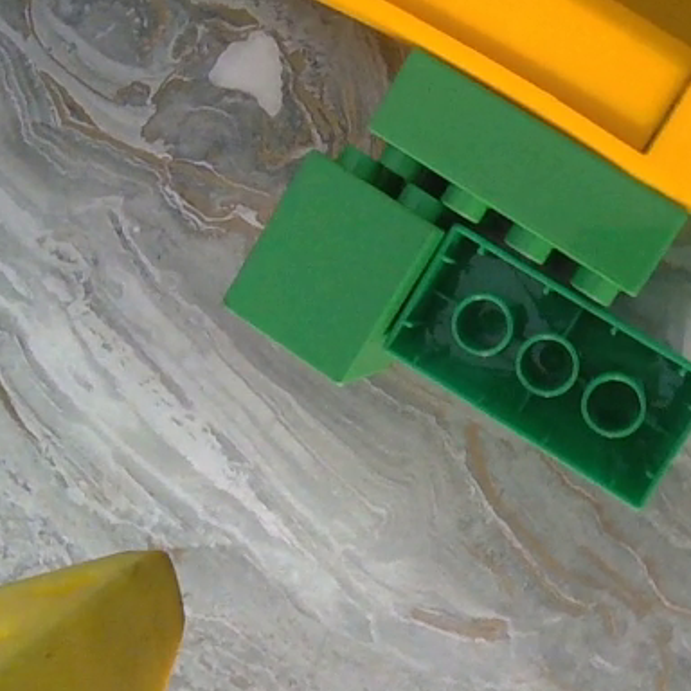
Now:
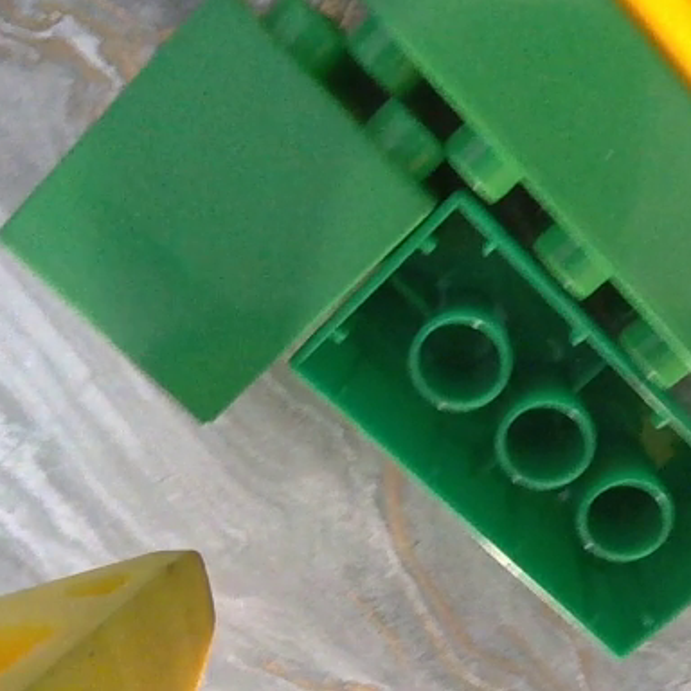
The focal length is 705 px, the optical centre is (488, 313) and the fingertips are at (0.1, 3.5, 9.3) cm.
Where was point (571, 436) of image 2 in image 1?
[564, 357]
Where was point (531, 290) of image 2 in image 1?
[511, 268]
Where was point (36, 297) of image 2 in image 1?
[237, 372]
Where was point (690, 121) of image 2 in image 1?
[560, 145]
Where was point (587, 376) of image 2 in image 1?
[570, 323]
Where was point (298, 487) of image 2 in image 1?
[414, 467]
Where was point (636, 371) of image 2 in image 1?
[588, 301]
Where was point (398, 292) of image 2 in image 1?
[445, 302]
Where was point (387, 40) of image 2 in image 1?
[401, 154]
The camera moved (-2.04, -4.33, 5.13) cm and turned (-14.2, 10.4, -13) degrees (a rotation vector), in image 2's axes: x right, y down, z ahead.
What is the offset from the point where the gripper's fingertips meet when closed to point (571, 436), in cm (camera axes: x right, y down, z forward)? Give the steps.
In image 1: (564, 357)
Lens distortion: small
Without the rotation = (564, 357) rotated by (14.2, -10.4, 13) degrees = (444, 183)
Disparity in y = 183 - 436 = -253 px
Pixels from centre = 183 - 313 = -130 px
Depth = (focal length * move down - pixels from centre * move ahead) / disparity = (705 * (-4.33) - (-130) * 5.13) / (-253) = (-3052.65 - (-666.9)) / (-253) = -2385.75 / (-253) = 9.4 cm
Right of the camera = (x - centre x) * depth / focal length = (571 - 488) * 9.4 / 705 = 1.1 cm
Down from the camera = (y - centre y) * depth / focal length = (436 - 313) * 9.4 / 705 = 1.6 cm
Offset = (right, down, depth) - fingertips = (1.1, 1.6, 9.4) - (0.1, 3.5, 9.3) = (1.0, -1.9, 0.1) cm
Between the fingers? maybe
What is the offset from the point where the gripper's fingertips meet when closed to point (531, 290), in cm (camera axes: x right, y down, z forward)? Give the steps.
In image 1: (511, 268)
Lens distortion: small
Without the rotation = (511, 268) rotated by (14.2, -10.4, 13) degrees = (412, 78)
Disparity in y = 78 - 290 = -212 px
Pixels from centre = 78 - 313 = -235 px
Depth = (focal length * move down - pixels from centre * move ahead) / disparity = (705 * (-4.33) - (-235) * 5.13) / (-212) = (-3052.65 - (-1205.55)) / (-212) = -1847.1 / (-212) = 8.7 cm
Right of the camera = (x - centre x) * depth / focal length = (531 - 488) * 8.7 / 705 = 0.5 cm
Down from the camera = (y - centre y) * depth / focal length = (290 - 313) * 8.7 / 705 = -0.3 cm
Offset = (right, down, depth) - fingertips = (0.5, -0.3, 8.7) - (0.1, 3.5, 9.3) = (0.4, -3.8, -0.6) cm
Between the fingers? no
